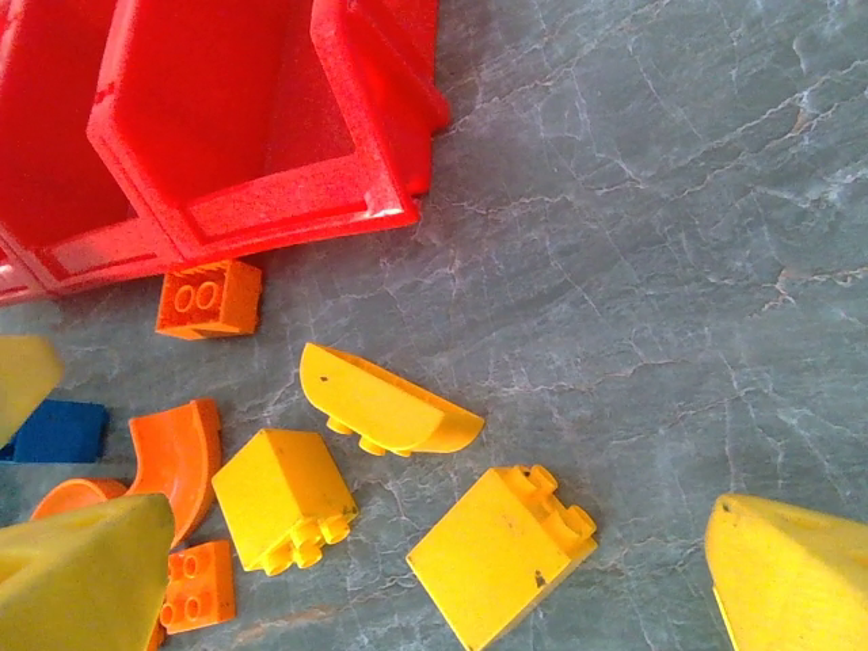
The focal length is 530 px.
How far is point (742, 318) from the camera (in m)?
0.15
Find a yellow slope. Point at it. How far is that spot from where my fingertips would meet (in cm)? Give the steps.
Where the fingertips would meet: at (441, 520), depth: about 9.3 cm
Yellow slope: at (284, 499), depth: about 18.1 cm
Forward = object depth - fingertip depth = 18.1 - 9.3 = 8.8 cm
Right of the fingertips: about -5.4 cm
Down from the fingertips: about 2.6 cm
Straight-line distance = sqrt(forward^2 + right^2 + down^2) = sqrt(8.8^2 + (-5.4)^2 + 2.6^2) = 10.6 cm
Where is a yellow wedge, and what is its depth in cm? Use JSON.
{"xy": [387, 402], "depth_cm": 17.0}
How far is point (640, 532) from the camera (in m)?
0.15
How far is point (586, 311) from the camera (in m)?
0.18
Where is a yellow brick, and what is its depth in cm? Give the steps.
Location: (502, 549)
Edges: (437, 607), (556, 495)
Span in pixels = sqrt((556 - 437)^2 + (607 - 495)^2) = 163 px
True span: about 4.7 cm
Depth = focal length * true span / span in pixels = 530 * 4.7 / 163 = 15.3 cm
